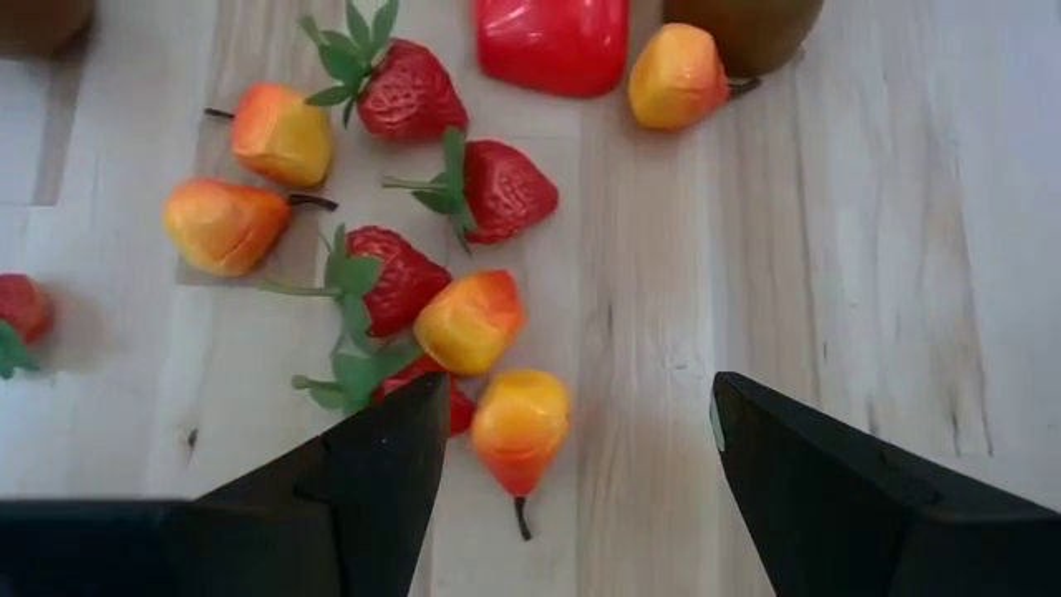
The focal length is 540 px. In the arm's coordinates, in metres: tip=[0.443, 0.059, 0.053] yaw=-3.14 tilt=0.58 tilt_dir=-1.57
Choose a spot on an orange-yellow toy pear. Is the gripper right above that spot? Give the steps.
Orange-yellow toy pear: at (518, 422)
Spot straight below the gripper: (569, 398)
Error right in the image ≈ -0.014 m
Error up in the image ≈ -0.006 m
Image right, in the arm's axes = (cos(yaw), sin(yaw)) = (cos(-3.14), sin(-3.14)) = (-1.000, -0.002)
Image up, in the arm's axes = (-sin(yaw), cos(yaw)) = (0.002, -1.000)
Move = error right * image right + error up * image up = -0.014 * (-1.000, -0.002) + (-0.006) * (0.002, -1.000) = (0.014, 0.006) m
Target = tip + move = (0.443, 0.059) + (0.014, 0.006) = (0.457, 0.065) m
Length of the move = sqrt(0.014^2 + 0.006^2) = 0.015 m
Lined up (within 0.02 m)? 0.015 < 0.02, so yes
